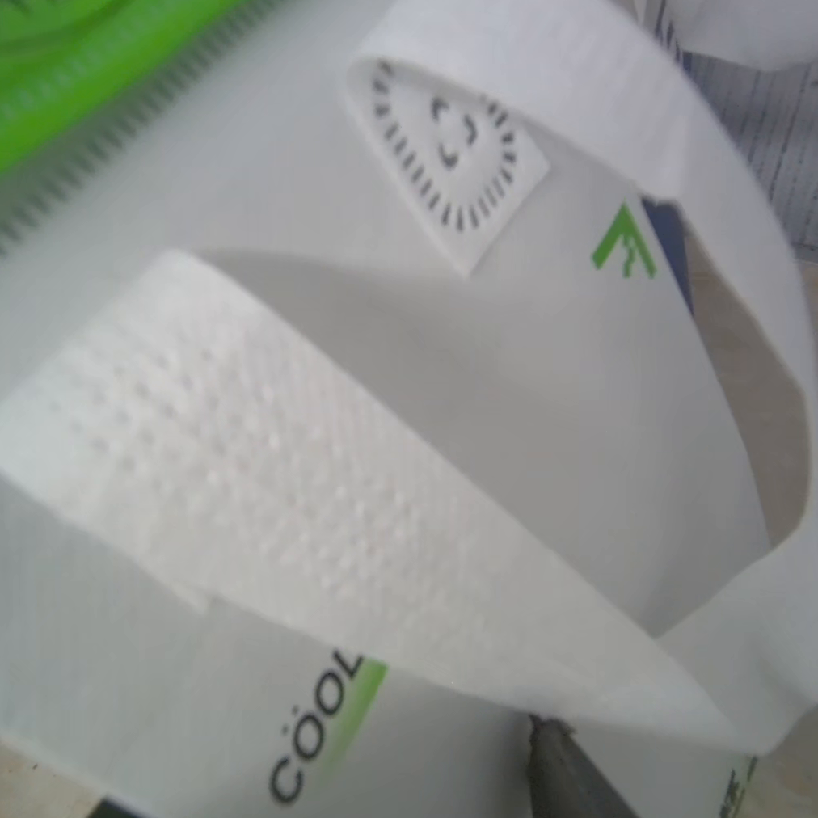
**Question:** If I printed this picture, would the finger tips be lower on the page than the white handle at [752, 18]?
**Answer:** Yes.

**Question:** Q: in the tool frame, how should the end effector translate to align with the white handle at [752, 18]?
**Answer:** 10.4 centimetres to the right and 11.4 centimetres up should do it.

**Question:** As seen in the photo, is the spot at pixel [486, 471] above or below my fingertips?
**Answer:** In the photo, the spot at pixel [486, 471] is above the fingertips.

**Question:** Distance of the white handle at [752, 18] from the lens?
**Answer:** It's roughly 14.8 centimetres from the lens.

